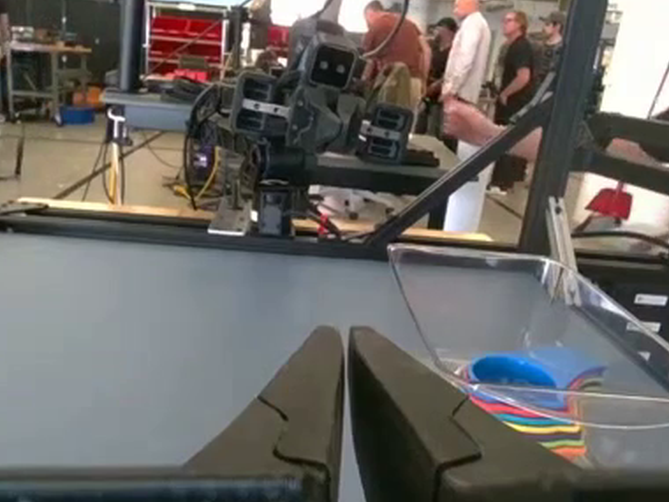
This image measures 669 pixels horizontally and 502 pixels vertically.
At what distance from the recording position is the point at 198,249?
72.4cm

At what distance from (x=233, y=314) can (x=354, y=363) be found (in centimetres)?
47.9

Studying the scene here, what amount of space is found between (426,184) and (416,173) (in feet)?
0.096

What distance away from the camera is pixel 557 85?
730 mm

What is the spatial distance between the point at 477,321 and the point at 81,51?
201.24 inches

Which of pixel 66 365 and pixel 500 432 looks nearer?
pixel 500 432

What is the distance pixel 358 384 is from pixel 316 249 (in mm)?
664

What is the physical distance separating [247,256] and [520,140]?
14.85 inches

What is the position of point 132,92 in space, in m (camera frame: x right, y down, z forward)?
(-0.434, -0.341, 1.195)

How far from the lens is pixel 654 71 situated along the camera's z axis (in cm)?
364.0

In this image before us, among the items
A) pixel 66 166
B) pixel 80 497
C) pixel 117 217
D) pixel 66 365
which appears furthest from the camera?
pixel 66 166

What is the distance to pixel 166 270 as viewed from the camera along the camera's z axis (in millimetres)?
646

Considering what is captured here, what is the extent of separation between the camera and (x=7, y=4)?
15.107ft

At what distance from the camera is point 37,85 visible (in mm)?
4978

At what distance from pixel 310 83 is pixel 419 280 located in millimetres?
278

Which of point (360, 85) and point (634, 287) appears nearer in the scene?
point (360, 85)

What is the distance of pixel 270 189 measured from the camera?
29.36 inches

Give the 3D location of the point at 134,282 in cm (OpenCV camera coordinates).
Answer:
(-21.7, 3.4, 60.3)

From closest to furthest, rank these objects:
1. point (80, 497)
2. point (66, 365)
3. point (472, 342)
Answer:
point (80, 497) < point (66, 365) < point (472, 342)

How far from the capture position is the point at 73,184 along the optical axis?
165.17 inches

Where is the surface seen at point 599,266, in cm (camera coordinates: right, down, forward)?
(35.6, 2.1, 79.5)

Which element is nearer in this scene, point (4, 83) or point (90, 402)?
point (90, 402)

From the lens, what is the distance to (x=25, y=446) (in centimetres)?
34.2
